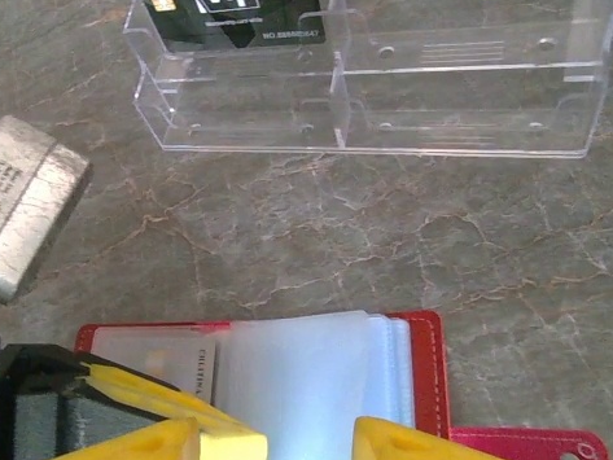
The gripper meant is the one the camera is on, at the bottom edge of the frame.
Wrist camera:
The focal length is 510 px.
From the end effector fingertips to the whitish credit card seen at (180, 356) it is 13 centimetres.
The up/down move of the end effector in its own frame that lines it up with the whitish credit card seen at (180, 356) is 6 centimetres down.
